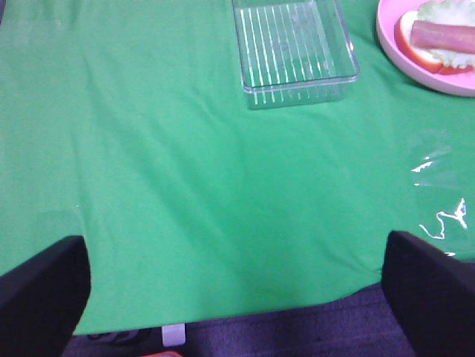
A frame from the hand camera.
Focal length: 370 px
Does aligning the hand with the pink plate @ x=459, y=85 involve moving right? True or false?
True
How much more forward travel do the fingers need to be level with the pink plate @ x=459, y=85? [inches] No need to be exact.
Still 13in.
